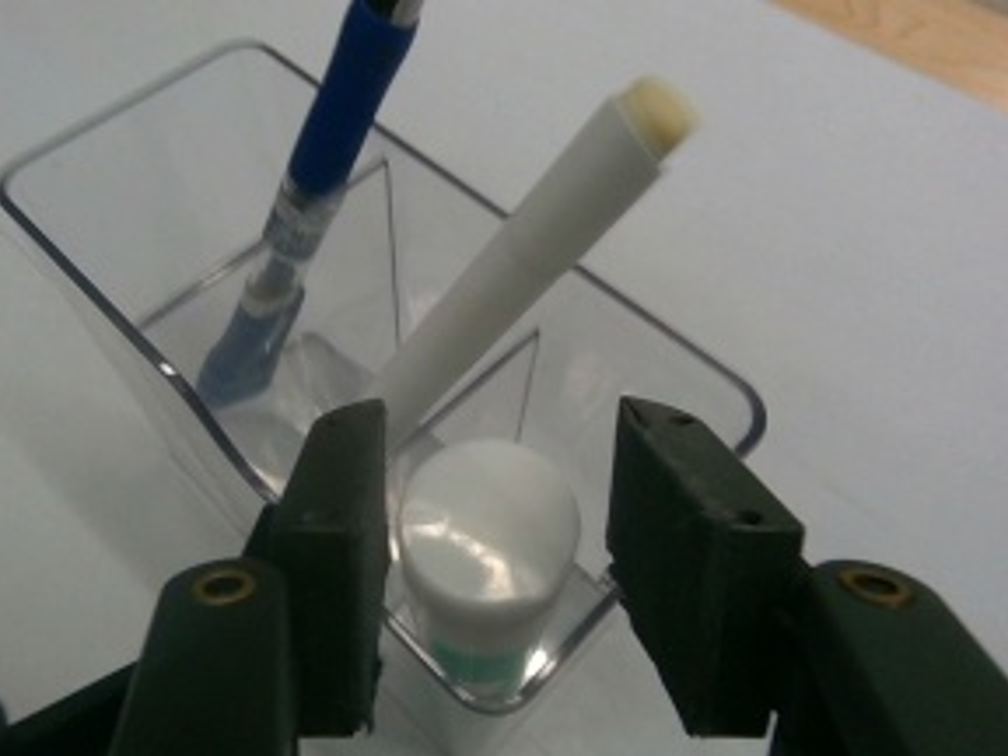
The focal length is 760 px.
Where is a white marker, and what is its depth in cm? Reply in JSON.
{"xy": [600, 173], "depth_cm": 10.4}
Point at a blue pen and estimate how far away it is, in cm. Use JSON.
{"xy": [379, 61], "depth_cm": 12.3}
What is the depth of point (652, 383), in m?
0.128
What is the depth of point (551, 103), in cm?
29.9
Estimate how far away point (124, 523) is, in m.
0.213
